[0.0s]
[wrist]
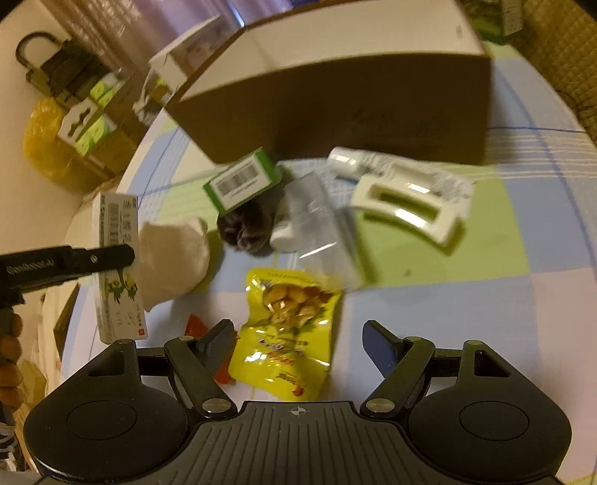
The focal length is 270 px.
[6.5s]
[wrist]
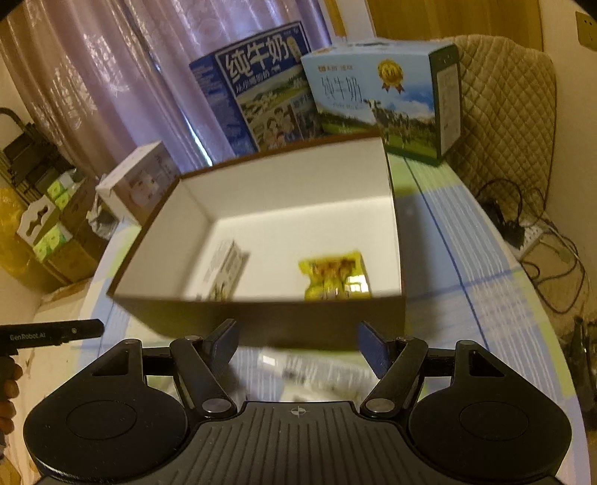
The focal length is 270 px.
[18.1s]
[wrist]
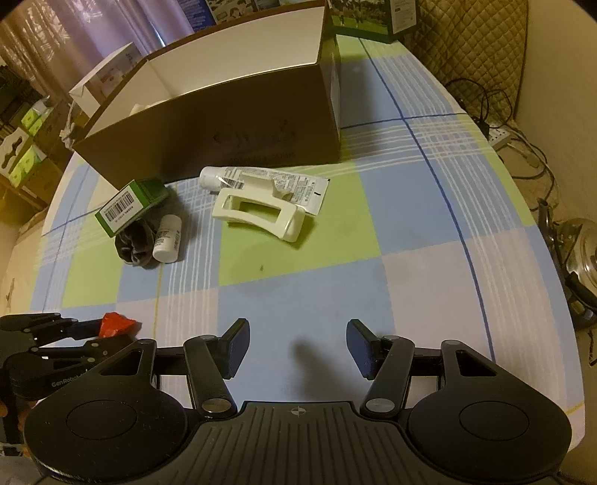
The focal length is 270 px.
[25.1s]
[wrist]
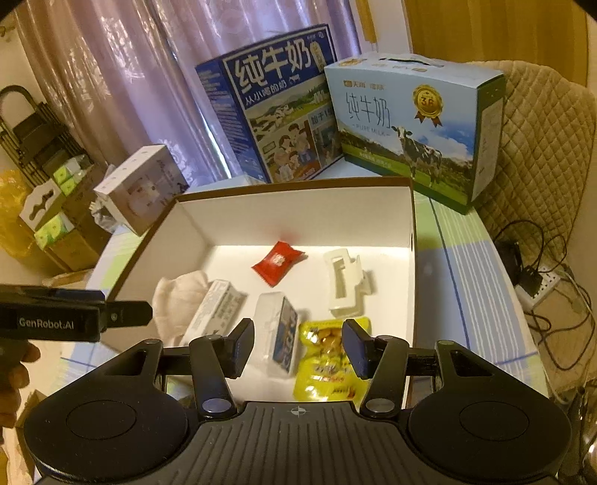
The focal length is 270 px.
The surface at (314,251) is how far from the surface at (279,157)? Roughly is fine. Just about 18 cm.
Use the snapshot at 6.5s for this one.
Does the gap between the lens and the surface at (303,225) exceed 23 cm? yes
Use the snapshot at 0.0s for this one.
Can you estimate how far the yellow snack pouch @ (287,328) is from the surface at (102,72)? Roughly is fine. Approximately 219 cm.
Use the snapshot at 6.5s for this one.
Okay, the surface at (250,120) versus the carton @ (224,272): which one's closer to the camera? The carton @ (224,272) is nearer.
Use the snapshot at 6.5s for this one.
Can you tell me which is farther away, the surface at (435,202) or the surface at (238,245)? My answer is the surface at (238,245).
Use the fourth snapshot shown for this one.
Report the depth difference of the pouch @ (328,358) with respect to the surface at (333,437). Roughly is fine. The pouch @ (328,358) sits 23 cm further back.
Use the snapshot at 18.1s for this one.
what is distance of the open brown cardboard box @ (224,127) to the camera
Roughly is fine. Roughly 25 cm.
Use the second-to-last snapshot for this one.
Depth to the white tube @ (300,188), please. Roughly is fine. Close to 27 cm.
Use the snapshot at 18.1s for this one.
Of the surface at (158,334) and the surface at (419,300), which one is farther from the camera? Looks like the surface at (158,334).
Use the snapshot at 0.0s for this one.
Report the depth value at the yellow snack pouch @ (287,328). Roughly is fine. Around 21 cm.
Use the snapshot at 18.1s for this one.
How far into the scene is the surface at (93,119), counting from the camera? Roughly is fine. It's about 29 cm away.
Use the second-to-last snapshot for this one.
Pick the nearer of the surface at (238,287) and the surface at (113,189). The surface at (238,287) is nearer the lens.
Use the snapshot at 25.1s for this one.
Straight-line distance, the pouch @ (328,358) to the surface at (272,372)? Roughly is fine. Best guess: 6 cm.
